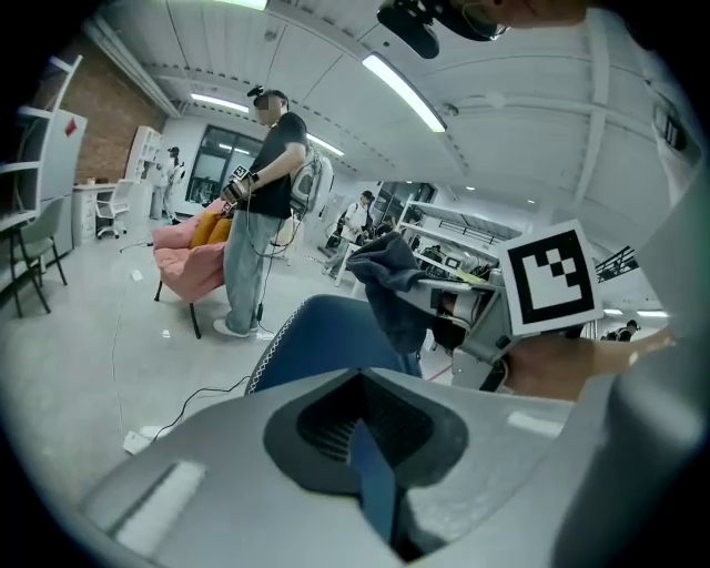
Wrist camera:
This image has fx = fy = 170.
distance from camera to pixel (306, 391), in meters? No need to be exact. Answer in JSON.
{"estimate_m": 0.08}
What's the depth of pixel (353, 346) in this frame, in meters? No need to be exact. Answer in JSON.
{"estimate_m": 0.36}
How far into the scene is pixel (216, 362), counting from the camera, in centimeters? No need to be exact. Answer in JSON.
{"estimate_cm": 80}
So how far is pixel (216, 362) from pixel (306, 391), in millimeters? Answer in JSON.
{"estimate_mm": 1187}
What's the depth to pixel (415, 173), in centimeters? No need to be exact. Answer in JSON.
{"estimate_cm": 317}
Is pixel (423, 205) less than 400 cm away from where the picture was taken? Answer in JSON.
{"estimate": true}
